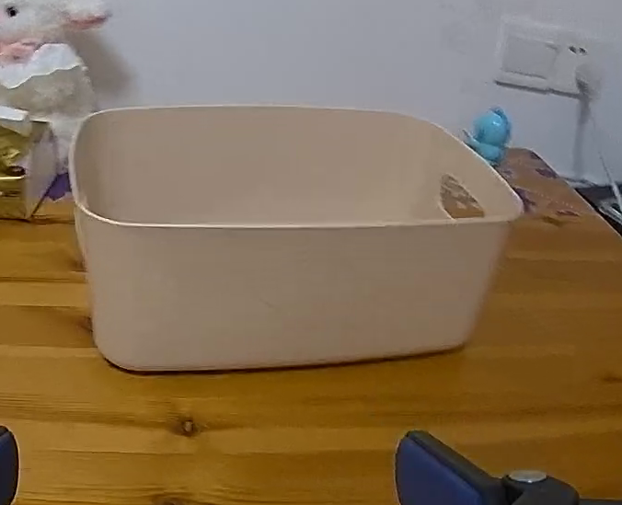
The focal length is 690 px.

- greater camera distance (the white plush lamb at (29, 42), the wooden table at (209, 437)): the white plush lamb
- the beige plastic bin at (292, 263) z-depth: 39.9 centimeters
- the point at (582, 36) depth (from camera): 87.0 centimeters
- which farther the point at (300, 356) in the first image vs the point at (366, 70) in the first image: the point at (366, 70) in the first image
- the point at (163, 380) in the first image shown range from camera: 43.7 centimeters
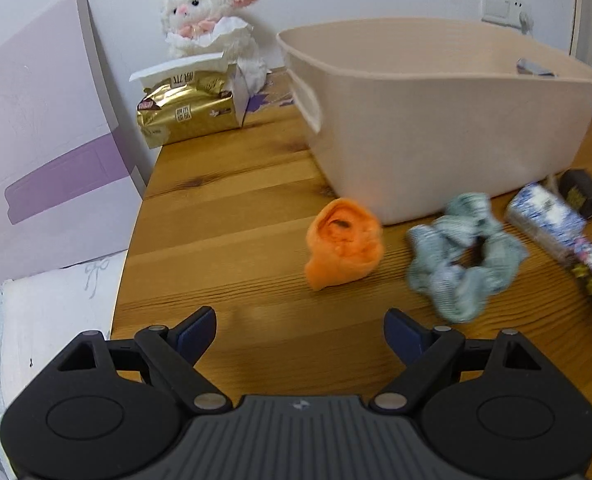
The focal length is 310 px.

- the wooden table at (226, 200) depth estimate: 27.3 centimeters
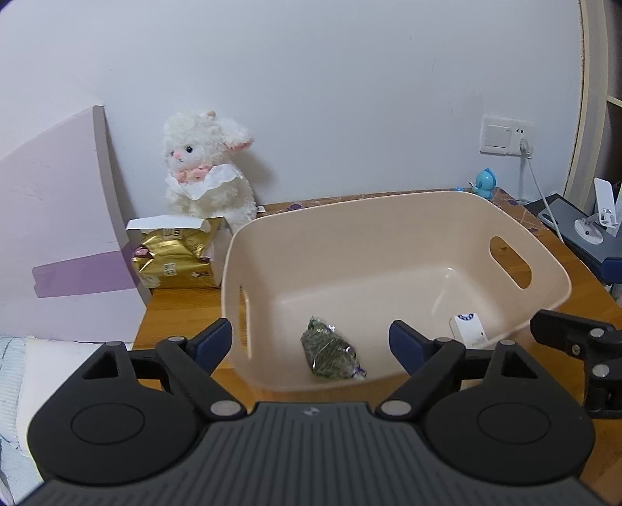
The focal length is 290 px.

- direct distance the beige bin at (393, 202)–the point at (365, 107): 27.8 centimeters
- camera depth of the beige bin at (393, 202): 32.2 centimeters
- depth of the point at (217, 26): 37.3 centimeters
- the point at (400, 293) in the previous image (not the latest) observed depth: 18.5 centimeters
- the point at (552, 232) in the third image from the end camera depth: 71.2 centimeters
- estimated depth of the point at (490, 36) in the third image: 39.4 centimeters
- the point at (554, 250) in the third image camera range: 39.6 centimeters
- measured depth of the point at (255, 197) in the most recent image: 58.5 centimeters
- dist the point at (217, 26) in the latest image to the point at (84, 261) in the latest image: 54.6 centimeters
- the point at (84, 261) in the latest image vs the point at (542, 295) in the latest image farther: the point at (84, 261) in the latest image
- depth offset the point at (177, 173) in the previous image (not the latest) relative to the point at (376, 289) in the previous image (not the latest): 13.2 centimeters
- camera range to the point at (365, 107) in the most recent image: 49.4 centimeters
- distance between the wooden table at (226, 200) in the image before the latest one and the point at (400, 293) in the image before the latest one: 17.1 centimeters
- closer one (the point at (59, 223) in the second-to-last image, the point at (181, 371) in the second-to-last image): the point at (181, 371) in the second-to-last image
